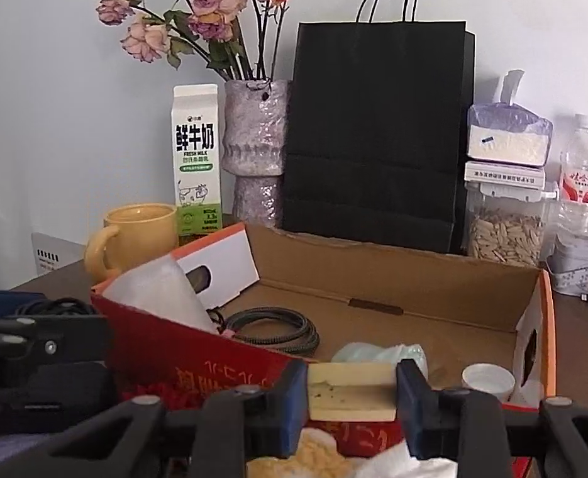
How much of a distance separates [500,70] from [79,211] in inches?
40.81

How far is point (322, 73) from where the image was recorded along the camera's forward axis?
0.634 metres

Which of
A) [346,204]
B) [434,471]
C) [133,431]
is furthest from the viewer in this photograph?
[346,204]

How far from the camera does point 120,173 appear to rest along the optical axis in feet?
3.381

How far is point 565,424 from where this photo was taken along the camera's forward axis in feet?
0.233

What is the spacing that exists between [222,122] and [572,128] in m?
0.531

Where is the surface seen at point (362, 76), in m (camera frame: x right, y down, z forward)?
(0.089, -0.222, 0.607)

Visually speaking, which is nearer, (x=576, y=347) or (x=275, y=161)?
(x=576, y=347)

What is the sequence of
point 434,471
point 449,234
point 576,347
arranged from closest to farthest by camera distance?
point 434,471, point 576,347, point 449,234

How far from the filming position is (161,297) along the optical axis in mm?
339

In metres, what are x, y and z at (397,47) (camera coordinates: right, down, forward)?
(0.130, -0.255, 0.573)

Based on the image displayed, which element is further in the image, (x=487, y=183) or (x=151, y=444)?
(x=487, y=183)

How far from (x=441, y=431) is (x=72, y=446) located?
0.074 meters

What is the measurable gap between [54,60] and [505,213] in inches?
45.30

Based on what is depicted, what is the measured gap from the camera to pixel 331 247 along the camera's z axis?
48.5 cm

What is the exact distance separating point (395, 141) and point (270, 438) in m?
0.554

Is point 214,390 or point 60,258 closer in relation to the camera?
point 214,390

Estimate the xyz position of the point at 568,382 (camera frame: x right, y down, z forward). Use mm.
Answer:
(228, 120, 331)

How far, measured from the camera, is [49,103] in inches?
44.01

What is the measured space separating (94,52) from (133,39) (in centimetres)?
47.4

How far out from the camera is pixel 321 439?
21.0cm

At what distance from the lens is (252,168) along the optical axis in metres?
0.707

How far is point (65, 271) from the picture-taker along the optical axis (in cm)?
58.1
